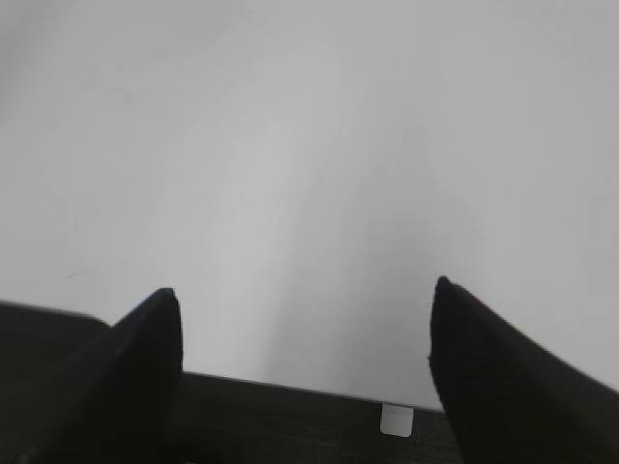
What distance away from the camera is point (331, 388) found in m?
0.31

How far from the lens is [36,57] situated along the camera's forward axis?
409mm

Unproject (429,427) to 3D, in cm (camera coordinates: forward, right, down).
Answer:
(30.3, 7.5, 13.5)

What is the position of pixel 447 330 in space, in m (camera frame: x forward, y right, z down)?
(0.108, 0.031, 0.026)

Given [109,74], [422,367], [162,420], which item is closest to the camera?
[162,420]

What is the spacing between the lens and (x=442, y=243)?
1.154 ft

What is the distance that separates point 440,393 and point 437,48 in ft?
1.24

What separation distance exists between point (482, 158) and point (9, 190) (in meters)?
0.36

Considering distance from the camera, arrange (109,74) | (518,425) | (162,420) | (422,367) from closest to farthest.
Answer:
(518,425), (162,420), (422,367), (109,74)

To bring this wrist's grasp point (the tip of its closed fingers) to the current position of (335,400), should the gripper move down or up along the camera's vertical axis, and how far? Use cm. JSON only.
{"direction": "down", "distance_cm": 9.4}

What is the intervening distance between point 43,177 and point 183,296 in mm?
146

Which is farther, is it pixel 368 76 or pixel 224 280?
pixel 368 76

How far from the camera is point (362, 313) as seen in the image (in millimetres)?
327

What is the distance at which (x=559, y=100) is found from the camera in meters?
0.41

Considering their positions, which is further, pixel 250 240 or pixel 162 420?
pixel 250 240

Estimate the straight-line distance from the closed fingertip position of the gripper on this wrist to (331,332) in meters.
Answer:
0.21

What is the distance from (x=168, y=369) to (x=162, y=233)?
251 mm

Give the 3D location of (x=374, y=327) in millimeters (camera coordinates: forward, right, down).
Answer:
(324, 43, 77)

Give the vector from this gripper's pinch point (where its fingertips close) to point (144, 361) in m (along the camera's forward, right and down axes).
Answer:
(-0.026, -0.032, 0.004)

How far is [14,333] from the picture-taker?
31.1cm

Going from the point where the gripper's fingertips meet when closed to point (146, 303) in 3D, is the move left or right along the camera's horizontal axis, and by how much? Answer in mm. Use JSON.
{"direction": "left", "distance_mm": 36}

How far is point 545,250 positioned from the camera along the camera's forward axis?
0.35 meters

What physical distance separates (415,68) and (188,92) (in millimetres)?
198

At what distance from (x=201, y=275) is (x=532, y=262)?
0.24m

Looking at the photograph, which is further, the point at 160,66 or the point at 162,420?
the point at 160,66

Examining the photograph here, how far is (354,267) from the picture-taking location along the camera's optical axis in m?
0.34

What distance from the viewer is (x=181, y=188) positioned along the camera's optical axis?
363mm
